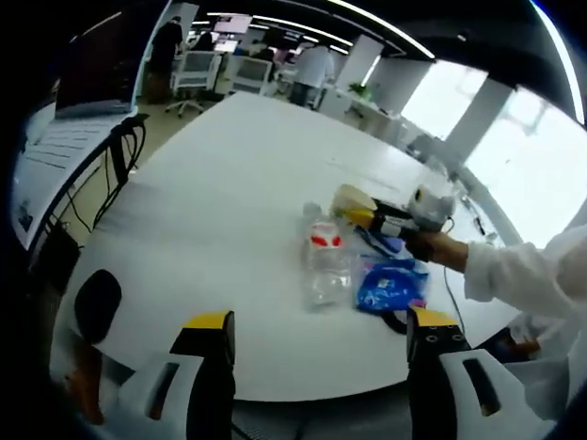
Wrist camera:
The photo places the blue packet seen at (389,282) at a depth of 29.6 cm.
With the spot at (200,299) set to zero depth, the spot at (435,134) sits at 238.4 cm.
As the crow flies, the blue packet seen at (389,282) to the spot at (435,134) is 360.8 cm.
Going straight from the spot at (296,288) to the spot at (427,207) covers 25.6 cm.
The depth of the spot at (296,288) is 27.5 cm.
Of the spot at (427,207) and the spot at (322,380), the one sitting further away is the spot at (427,207).
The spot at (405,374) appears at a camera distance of 20.6 cm.
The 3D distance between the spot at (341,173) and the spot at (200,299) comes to 49.1 cm.
